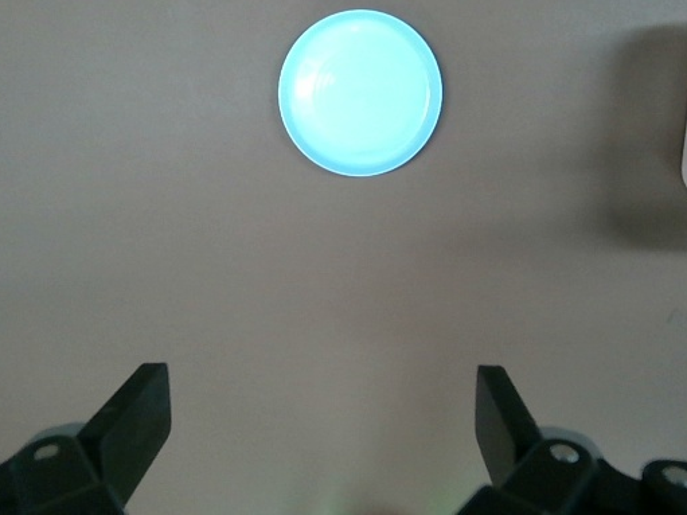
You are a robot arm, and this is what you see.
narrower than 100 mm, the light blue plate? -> no
